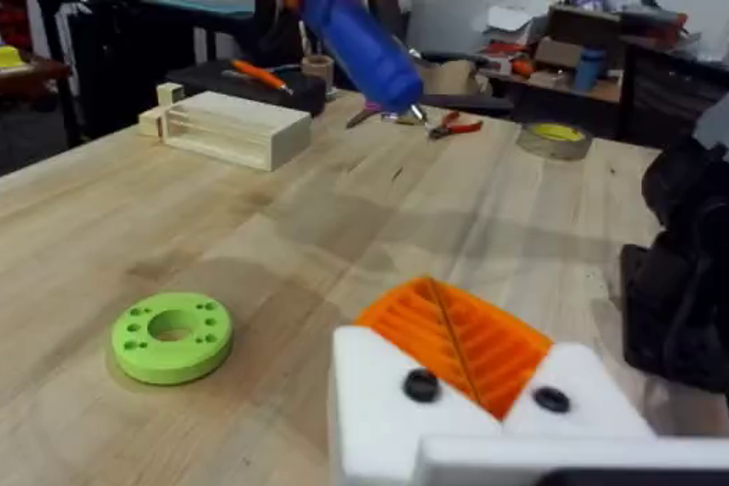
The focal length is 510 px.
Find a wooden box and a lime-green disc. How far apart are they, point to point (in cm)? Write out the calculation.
Wooden box: at (253, 133), depth ≈ 68.2 cm
Lime-green disc: at (170, 335), depth ≈ 40.1 cm
Gap in the image plane ≈ 23.0 cm
Depth gap = 68.2 - 40.1 = 28.1 cm
Total distance = sqrt(gap in the image plane^2 + depth gap^2) = sqrt(23.0^2 + 28.1^2) = 36.3 cm
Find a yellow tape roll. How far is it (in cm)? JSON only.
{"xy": [556, 140], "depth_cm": 75.9}
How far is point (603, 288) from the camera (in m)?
0.49
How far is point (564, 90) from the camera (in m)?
1.97
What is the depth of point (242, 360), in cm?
38.8
